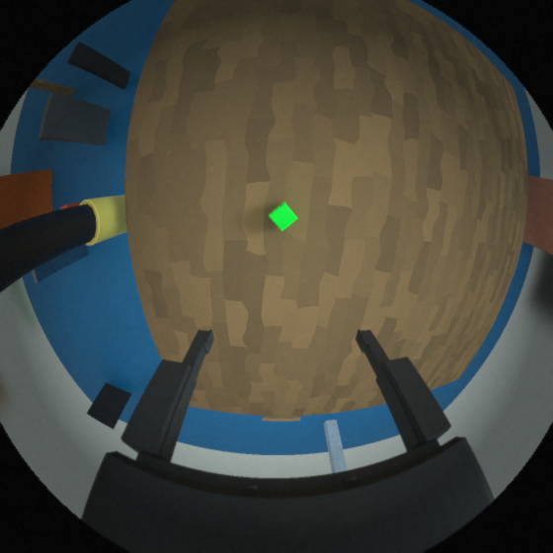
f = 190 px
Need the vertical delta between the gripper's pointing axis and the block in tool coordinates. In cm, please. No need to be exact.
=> Offset is 7 centimetres up.
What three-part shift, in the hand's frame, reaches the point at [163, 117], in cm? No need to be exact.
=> 18 centimetres to the left, 25 centimetres up and 16 centimetres forward to get there.
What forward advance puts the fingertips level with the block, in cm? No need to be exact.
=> Around 14 centimetres to go.
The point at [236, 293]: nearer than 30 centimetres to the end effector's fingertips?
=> Yes
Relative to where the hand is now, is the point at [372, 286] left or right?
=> Right, judging by the image.
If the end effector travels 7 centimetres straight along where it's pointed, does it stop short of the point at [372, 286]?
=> Yes
